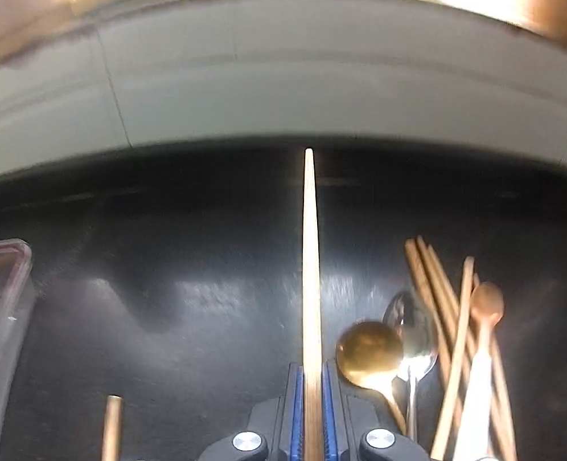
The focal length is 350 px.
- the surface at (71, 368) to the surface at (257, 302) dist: 5.7 in.
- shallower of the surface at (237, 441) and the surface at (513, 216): The surface at (237, 441).
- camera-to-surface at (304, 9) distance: 8.9 in.
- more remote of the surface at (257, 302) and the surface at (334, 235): The surface at (334, 235).
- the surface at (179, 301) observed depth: 9.3 in.
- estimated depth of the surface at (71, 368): 7.9 in.
